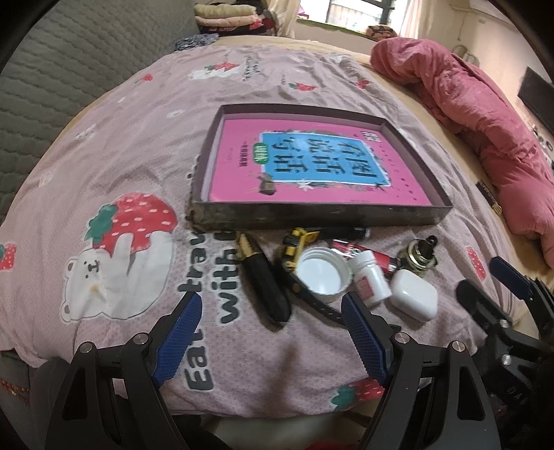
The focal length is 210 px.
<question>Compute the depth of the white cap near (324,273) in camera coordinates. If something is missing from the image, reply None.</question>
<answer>18.7 cm</answer>
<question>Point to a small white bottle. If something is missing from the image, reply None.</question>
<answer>(369,279)</answer>
